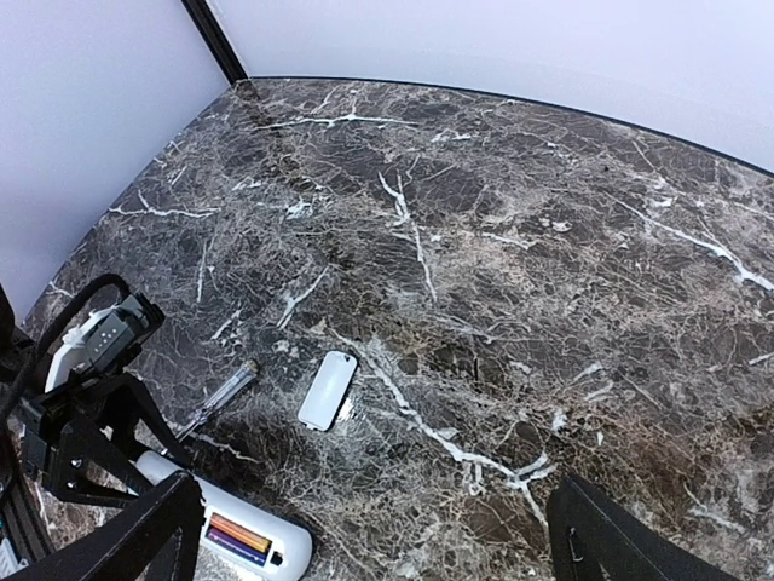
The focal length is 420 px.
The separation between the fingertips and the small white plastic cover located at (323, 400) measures 21.3 cm.
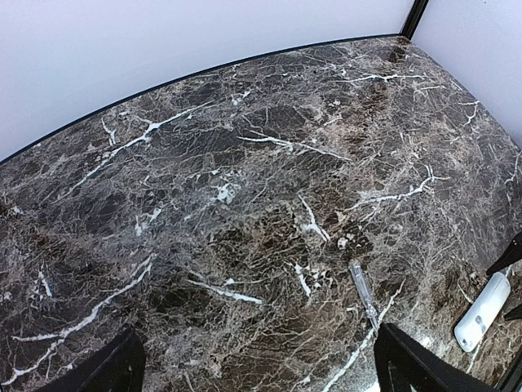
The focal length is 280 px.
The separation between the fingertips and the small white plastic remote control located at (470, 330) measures 34.6 cm.
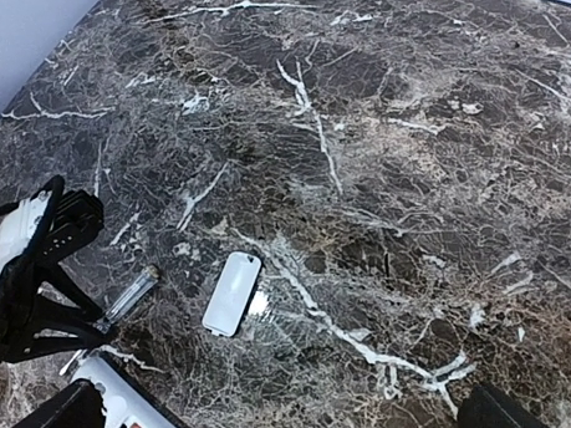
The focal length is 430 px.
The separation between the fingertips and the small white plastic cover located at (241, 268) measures 21.3 cm.
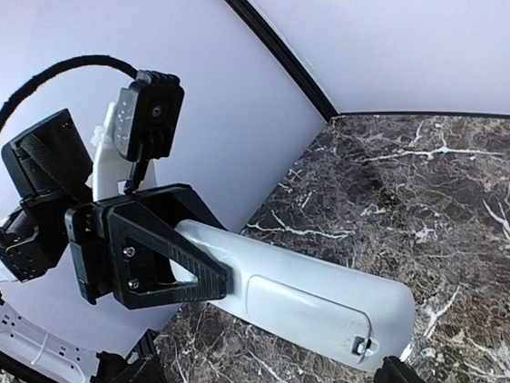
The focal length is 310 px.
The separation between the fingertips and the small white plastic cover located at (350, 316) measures 4.1 cm.
